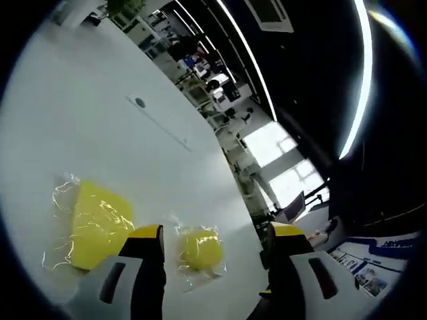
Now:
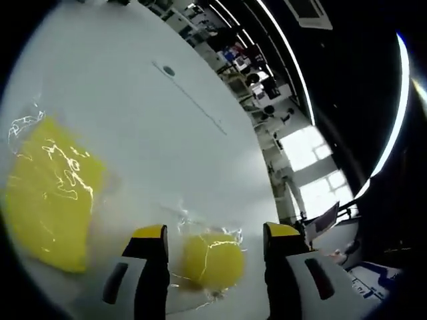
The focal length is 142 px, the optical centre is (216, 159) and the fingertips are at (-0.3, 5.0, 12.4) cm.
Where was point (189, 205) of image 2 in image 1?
[178, 214]
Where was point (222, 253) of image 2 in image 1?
[208, 245]
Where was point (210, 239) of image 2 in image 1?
[195, 235]
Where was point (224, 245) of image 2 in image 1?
[209, 239]
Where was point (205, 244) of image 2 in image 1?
[195, 238]
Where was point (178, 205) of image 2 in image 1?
[171, 216]
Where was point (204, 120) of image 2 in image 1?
[174, 144]
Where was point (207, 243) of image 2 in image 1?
[195, 237]
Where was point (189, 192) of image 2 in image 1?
[175, 205]
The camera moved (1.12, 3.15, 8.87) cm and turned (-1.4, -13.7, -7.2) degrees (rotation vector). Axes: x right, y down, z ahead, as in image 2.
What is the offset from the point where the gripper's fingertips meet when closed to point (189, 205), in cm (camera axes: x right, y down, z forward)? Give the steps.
In image 1: (178, 214)
Lens distortion: too large to triangulate
Estimated depth ~ 18.7 cm
Right of the camera ~ -3.7 cm
Down from the camera ~ 6.4 cm
From the fingertips = (right, down, depth) - fingertips = (-3.7, 6.4, 18.7) - (-0.3, 5.0, 12.4) = (-3.4, 1.4, 6.3) cm
Is that point where the fingertips would close? no
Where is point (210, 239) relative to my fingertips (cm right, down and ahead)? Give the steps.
In image 1: (195, 235)
Lens distortion: too large to triangulate
Estimated depth ~ 14.2 cm
Right of the camera ~ -0.6 cm
Down from the camera ~ 8.9 cm
From the fingertips = (right, down, depth) - fingertips = (-0.6, 8.9, 14.2) - (-0.3, 5.0, 12.4) = (-0.3, 3.9, 1.8) cm
Is that point where the fingertips would close? no
